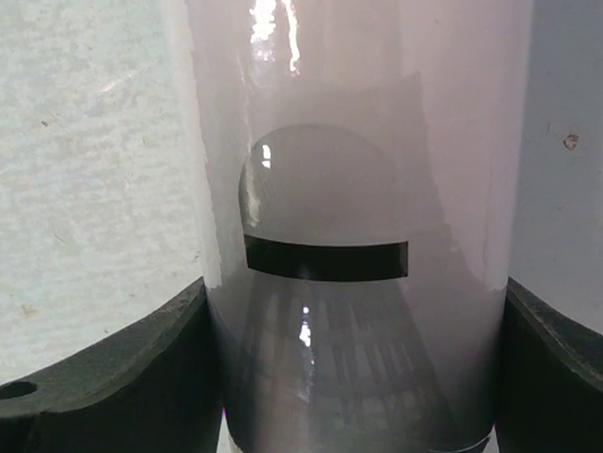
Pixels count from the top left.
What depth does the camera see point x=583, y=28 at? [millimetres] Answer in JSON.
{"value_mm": 127}
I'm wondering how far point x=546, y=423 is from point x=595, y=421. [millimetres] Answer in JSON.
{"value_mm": 21}
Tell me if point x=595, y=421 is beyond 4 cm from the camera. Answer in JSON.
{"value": true}
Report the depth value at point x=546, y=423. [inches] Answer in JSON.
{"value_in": 3.6}
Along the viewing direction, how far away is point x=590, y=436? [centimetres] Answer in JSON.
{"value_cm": 7.3}
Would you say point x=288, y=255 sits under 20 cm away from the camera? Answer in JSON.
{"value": true}
